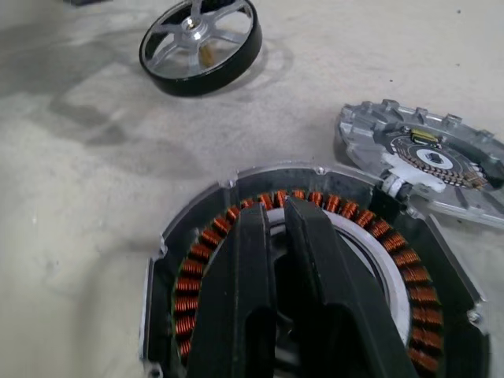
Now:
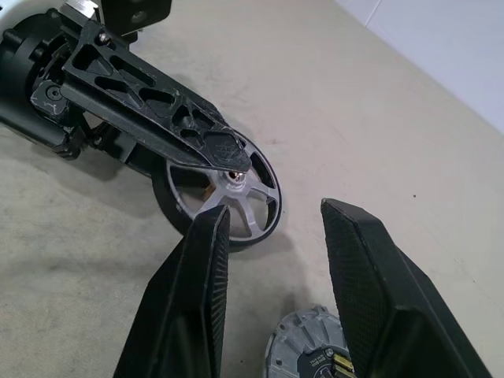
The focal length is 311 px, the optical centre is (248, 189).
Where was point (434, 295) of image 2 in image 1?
on the gripper
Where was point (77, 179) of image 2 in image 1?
[122, 88]
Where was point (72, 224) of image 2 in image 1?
[128, 114]
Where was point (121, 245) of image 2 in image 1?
[171, 115]
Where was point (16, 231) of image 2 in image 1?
[91, 130]
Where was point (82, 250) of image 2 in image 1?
[142, 127]
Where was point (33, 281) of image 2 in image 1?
[113, 152]
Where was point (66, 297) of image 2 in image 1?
[140, 155]
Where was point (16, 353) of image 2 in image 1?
[118, 191]
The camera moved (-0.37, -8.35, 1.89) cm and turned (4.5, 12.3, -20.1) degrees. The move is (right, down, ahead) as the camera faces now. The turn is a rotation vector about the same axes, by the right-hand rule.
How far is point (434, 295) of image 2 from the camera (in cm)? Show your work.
Match in image 1: it moves with the camera, so can't triangulate
Estimated depth ≈ 6.1 cm
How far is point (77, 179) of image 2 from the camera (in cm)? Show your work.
Match in image 1: (122, 88)
Lens distortion: small
Without the rotation = (122, 88) rotated by (-4.5, -12.3, 20.1) degrees = (86, 53)
Disparity in y = 53 - 179 = -126 px
Pixels from centre = 53 - 189 = -136 px
Depth = (focal length · move down - pixels from centre · move ahead) / disparity = (311 · (-8.35) - (-136) · 1.89) / (-126) = (-2596.85 - (-257.04)) / (-126) = -2339.81 / (-126) = 18.6 cm
